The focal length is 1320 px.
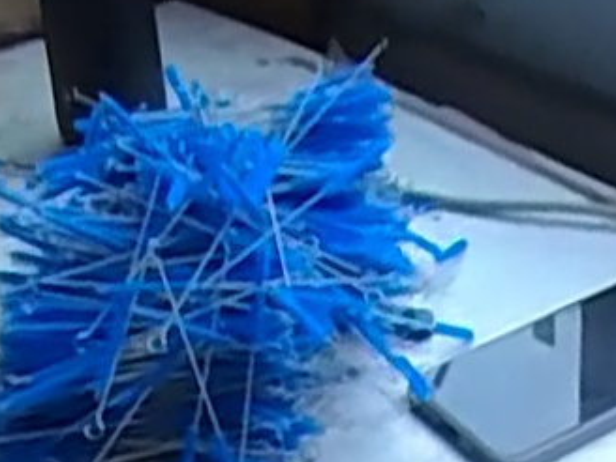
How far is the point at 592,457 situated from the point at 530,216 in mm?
223

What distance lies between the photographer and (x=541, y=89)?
1.049 m

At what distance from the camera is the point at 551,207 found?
0.802m

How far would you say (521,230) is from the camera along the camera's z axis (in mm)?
796

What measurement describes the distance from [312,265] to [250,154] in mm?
75

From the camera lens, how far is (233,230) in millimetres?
595

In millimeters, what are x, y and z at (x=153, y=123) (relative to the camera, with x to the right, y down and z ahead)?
(-75, -53, 643)

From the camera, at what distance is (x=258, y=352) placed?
570 millimetres

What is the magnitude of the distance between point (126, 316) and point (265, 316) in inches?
2.42

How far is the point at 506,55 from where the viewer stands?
106.1 centimetres

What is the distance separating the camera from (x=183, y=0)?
1160 millimetres

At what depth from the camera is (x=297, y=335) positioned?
57.0 centimetres

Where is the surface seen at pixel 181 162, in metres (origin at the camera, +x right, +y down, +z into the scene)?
(-0.060, -0.033, 0.629)

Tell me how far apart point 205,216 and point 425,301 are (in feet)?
0.487

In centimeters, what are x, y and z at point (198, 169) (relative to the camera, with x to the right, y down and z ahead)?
(-5.2, -2.9, 62.9)

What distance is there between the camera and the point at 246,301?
57.5 cm
